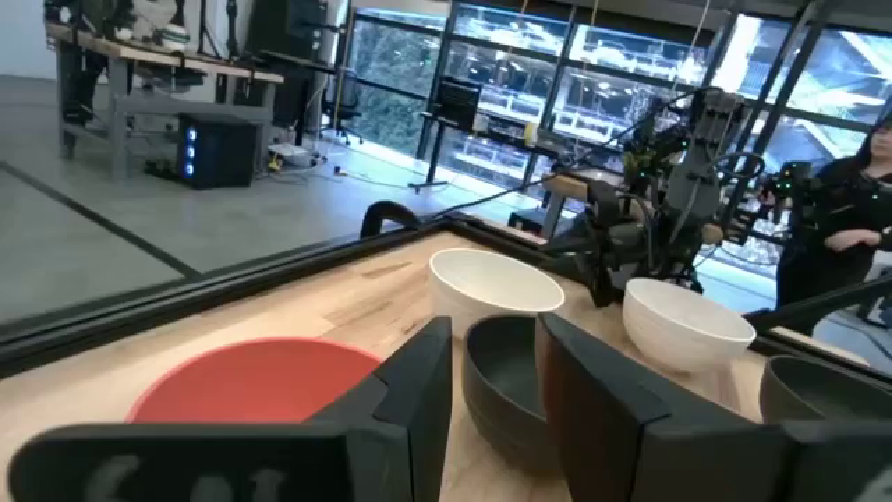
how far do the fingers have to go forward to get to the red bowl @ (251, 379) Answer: It's 13.5 cm.
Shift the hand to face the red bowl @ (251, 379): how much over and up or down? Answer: 13.2 cm left and 11.0 cm down, roughly.
